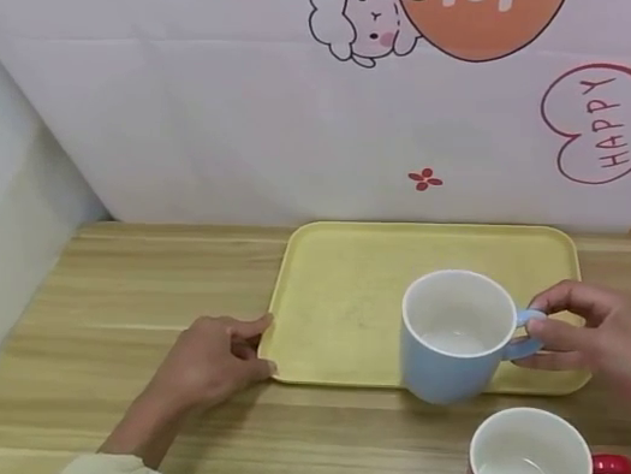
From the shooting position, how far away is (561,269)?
560 mm

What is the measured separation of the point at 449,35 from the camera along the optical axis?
0.458 meters

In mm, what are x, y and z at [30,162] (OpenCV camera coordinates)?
(-275, -77, 627)

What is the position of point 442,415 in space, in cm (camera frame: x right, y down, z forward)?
(10.9, 17.1, 46.6)

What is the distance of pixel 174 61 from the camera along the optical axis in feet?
1.730

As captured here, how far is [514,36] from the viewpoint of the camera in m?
0.446

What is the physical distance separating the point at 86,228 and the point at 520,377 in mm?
528

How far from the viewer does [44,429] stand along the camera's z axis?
53.5 centimetres

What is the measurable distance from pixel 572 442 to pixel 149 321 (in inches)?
16.86

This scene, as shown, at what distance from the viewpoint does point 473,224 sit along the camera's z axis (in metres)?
0.611

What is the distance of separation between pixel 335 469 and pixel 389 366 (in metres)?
0.114

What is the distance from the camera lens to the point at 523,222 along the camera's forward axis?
0.600 m

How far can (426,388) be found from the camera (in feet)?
1.392

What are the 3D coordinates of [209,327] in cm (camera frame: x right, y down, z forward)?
(-8.5, 8.5, 48.0)

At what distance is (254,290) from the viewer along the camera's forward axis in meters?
0.629

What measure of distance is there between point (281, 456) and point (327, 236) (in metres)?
0.262
